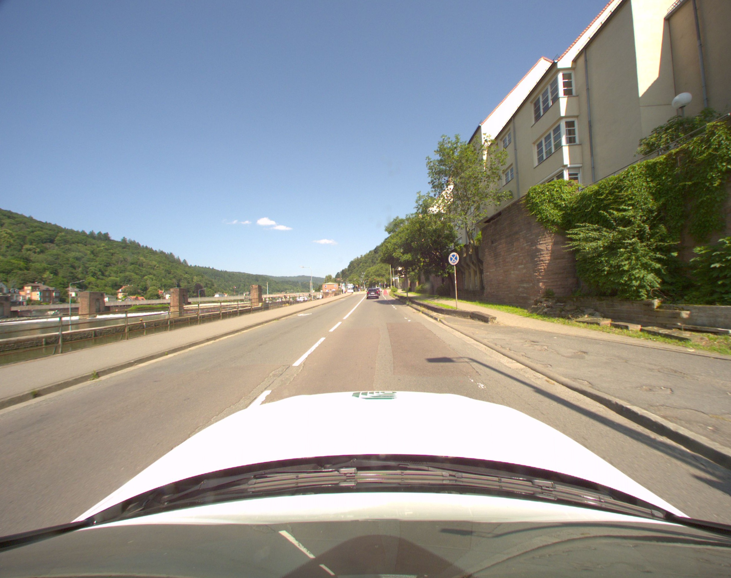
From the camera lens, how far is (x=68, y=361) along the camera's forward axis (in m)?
6.86

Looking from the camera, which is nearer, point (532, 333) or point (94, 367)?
point (94, 367)

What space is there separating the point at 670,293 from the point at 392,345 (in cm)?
779

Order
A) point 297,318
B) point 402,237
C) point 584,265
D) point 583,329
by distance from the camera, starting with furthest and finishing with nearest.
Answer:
point 402,237, point 297,318, point 584,265, point 583,329

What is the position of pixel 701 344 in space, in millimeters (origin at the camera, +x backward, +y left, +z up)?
(-5384, -6508, -1115)

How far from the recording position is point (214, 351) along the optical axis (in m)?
7.90

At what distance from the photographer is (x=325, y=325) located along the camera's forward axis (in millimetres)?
11805

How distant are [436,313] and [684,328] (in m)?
8.88

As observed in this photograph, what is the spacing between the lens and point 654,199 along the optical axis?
8037 mm

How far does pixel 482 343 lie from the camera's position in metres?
7.26

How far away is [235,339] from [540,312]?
39.6 feet

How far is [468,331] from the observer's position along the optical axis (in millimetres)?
9018

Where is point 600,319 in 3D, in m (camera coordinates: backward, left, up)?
(-8.25, -6.94, -0.96)

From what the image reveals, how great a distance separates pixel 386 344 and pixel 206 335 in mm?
7419

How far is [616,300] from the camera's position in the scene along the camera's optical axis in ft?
28.2

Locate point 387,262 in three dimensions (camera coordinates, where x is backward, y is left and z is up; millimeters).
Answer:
(-29621, -1850, 2607)

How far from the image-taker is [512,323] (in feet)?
33.0

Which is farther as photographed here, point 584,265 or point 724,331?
point 584,265

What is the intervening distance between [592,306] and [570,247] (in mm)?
3360

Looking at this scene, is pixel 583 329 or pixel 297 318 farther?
pixel 297 318

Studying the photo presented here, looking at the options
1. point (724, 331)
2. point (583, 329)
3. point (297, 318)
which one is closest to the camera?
point (724, 331)

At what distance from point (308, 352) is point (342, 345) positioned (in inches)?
42.5

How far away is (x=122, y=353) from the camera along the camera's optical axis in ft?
25.3
